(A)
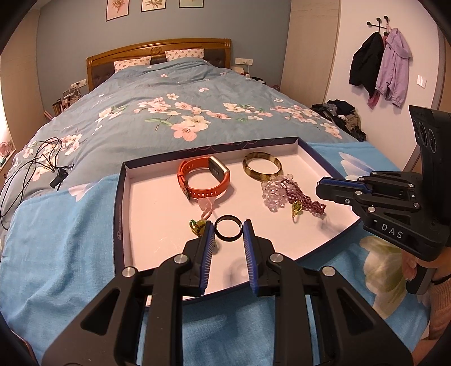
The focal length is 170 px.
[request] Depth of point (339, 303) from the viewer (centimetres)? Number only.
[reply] 4.4
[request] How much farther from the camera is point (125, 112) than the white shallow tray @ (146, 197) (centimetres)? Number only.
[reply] 29.6
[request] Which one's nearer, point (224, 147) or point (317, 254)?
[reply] point (317, 254)
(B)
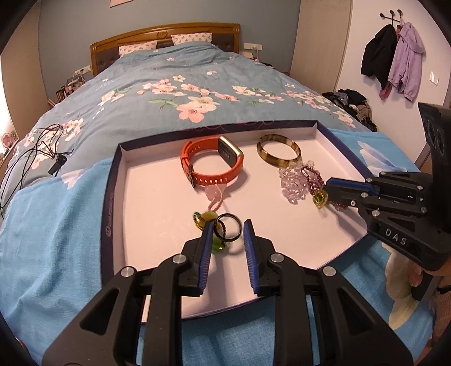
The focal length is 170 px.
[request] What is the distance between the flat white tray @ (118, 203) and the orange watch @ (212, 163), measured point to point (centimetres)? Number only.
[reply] 11.3
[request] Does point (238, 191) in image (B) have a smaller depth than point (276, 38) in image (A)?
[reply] Yes
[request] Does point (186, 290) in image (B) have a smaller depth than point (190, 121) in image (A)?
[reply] Yes
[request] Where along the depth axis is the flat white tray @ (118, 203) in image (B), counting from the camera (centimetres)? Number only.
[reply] 14.7
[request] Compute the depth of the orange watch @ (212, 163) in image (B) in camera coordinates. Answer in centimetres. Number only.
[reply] 20.2
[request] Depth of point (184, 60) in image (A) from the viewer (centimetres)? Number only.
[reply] 144.9
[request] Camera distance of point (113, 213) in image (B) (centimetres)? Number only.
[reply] 12.7
